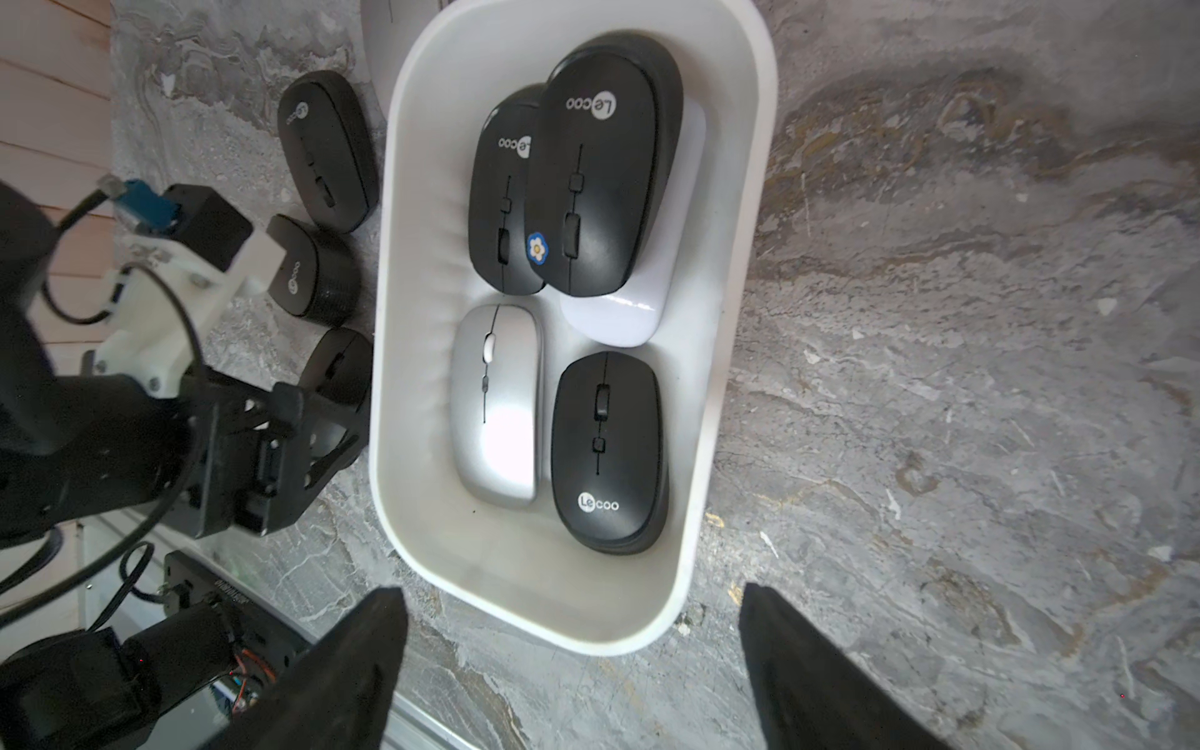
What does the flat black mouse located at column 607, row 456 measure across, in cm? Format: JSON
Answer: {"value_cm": 5.6}
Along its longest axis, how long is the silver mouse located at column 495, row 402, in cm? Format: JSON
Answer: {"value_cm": 10.4}
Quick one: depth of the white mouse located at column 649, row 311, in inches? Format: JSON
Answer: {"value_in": 7.9}
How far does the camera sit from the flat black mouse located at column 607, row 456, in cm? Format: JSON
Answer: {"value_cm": 20.0}
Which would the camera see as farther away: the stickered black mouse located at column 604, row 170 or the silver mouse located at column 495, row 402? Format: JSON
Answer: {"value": "silver mouse"}
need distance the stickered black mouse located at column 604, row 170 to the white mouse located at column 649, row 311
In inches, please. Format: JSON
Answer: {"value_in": 2.5}
